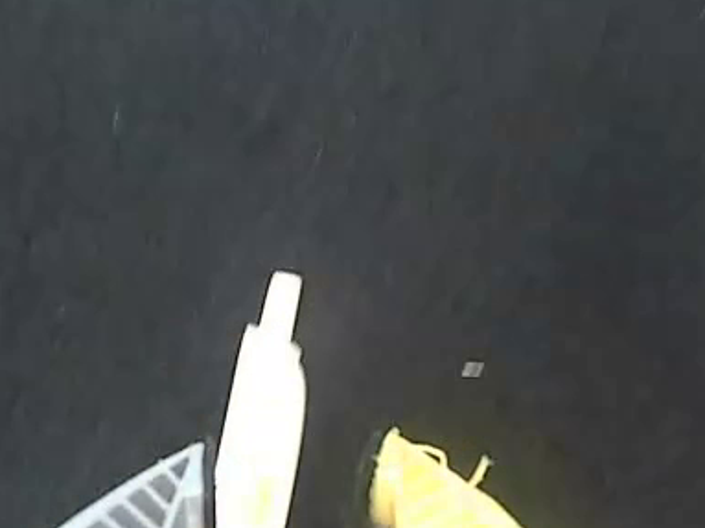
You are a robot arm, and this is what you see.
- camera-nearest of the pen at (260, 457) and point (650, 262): the pen at (260, 457)
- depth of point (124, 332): 15.1cm
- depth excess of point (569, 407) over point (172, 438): 2.4cm
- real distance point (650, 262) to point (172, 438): 10.5cm
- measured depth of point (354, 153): 16.1cm
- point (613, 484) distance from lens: 18.3cm
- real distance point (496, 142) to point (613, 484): 7.7cm
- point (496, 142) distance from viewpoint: 17.0cm
